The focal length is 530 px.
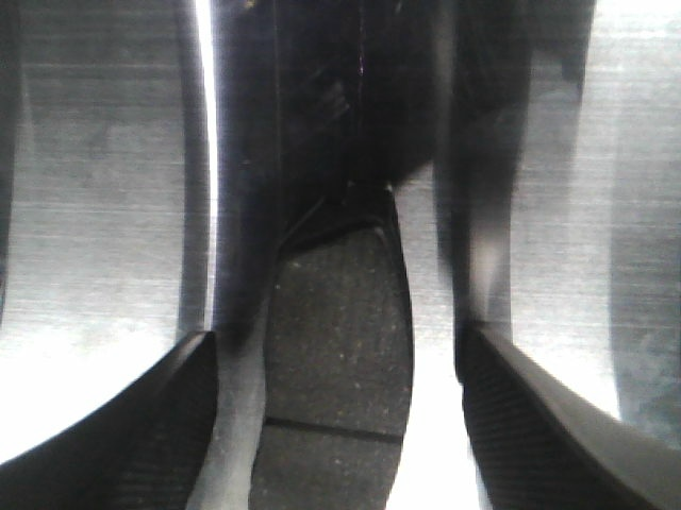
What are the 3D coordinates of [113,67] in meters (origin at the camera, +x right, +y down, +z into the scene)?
(-0.054, -0.040, 0.125)

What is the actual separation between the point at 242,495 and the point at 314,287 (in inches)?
3.33

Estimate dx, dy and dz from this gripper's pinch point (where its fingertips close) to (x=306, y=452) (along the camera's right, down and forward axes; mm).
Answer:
(-8, 20, 3)

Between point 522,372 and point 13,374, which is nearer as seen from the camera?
point 522,372

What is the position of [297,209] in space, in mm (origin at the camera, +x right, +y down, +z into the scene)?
(-11, -7, 130)

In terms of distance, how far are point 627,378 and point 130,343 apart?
0.133 metres

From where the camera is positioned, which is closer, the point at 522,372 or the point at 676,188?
the point at 522,372

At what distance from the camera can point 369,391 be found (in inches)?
4.61

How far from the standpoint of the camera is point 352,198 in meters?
0.121

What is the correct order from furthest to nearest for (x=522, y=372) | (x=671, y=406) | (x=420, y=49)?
(x=671, y=406), (x=420, y=49), (x=522, y=372)

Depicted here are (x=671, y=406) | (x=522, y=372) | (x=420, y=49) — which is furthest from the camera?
(x=671, y=406)

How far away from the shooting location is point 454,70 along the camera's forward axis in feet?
0.388

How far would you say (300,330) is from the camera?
11.5 centimetres

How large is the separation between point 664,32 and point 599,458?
91mm

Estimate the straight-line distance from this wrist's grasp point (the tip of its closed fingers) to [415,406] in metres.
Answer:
0.034

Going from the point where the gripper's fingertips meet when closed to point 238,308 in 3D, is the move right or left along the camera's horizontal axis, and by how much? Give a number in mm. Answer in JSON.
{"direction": "left", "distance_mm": 27}

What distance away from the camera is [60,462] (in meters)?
0.067

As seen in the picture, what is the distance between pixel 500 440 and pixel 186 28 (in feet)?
0.361

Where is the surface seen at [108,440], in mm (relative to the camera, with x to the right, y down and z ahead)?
(-32, 28, 73)

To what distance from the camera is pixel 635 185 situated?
12.2 cm

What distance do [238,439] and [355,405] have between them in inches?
2.04

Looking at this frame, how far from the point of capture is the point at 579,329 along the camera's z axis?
0.134 m

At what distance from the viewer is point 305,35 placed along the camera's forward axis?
119 millimetres

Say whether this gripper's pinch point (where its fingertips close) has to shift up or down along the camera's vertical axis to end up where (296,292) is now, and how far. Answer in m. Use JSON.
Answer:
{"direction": "up", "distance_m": 0.018}

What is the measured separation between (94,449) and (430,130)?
9.2cm

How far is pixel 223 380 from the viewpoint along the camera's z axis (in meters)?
0.147
